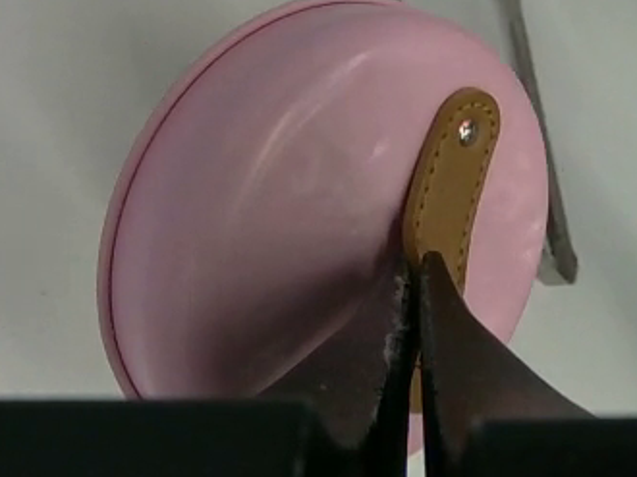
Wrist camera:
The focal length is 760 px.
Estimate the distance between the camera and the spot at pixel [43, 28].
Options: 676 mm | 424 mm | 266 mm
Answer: 424 mm
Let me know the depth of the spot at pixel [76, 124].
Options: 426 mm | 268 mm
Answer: 426 mm
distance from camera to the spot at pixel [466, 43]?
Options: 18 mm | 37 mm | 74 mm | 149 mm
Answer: 149 mm
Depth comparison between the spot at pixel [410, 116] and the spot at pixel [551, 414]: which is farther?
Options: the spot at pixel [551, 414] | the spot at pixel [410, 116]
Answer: the spot at pixel [410, 116]
